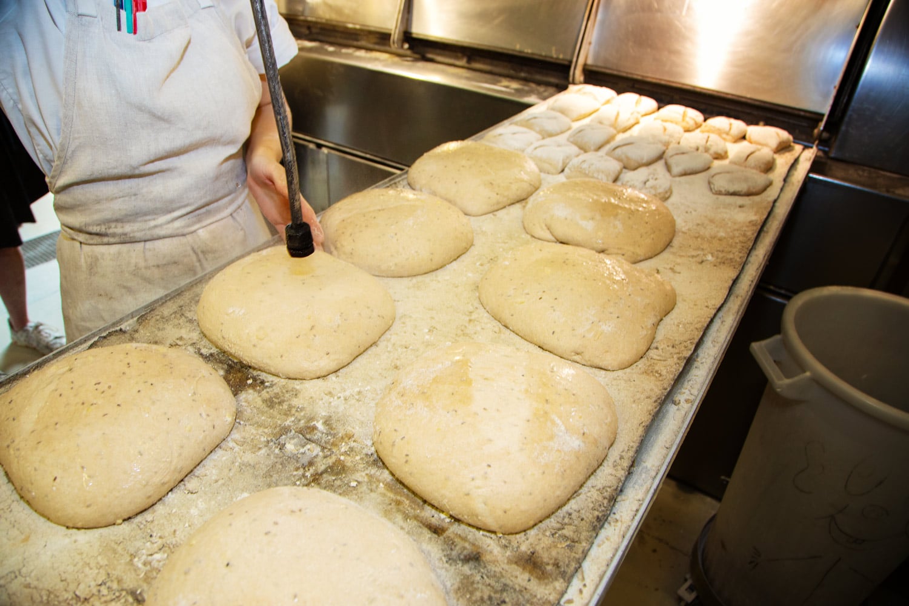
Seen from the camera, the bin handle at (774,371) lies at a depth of 110.9 cm.
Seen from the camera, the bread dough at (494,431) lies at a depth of 75.1 cm.
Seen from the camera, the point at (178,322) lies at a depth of 92.8 cm.
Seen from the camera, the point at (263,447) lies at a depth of 77.5 cm.
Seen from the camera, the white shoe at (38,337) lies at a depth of 196.2 cm.
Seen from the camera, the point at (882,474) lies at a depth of 104.1 cm.
